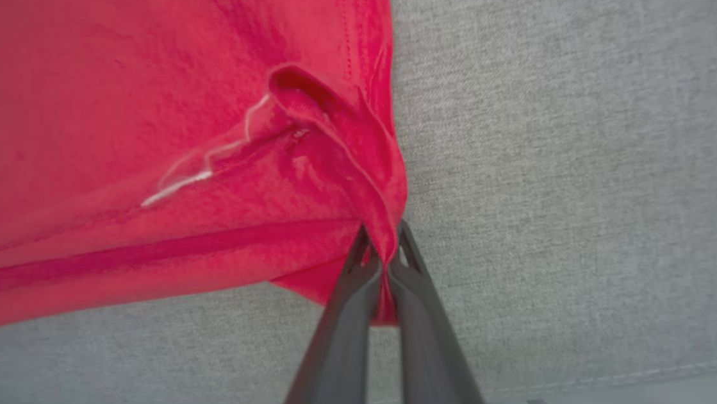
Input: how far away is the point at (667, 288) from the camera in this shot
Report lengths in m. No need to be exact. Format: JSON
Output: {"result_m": 0.10}
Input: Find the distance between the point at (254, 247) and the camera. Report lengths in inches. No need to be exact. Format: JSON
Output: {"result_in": 4}
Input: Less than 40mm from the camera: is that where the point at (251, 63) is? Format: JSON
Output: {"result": false}
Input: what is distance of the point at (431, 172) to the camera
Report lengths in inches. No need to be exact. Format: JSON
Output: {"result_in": 4}
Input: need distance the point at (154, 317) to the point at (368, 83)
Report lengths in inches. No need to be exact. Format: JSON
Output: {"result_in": 5}
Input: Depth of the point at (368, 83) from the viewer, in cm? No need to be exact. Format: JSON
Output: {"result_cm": 10}
